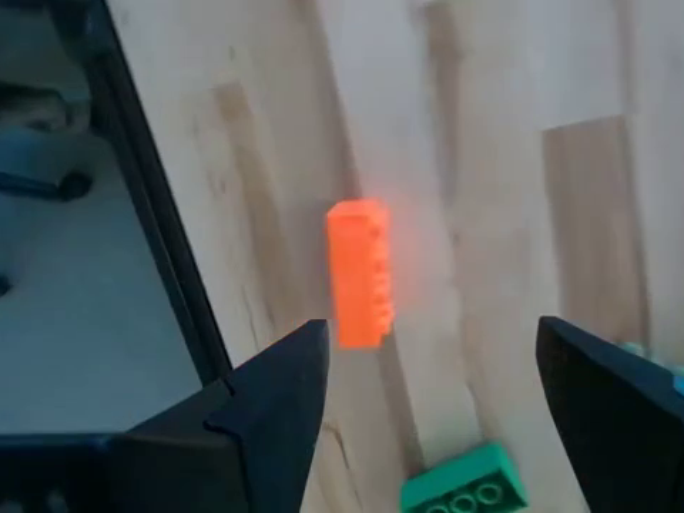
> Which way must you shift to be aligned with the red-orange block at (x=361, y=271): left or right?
For the red-orange block at (x=361, y=271), it's left.
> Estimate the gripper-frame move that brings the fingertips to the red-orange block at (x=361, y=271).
Shift 1.0 inches left, 0.9 inches down and 3.7 inches forward.
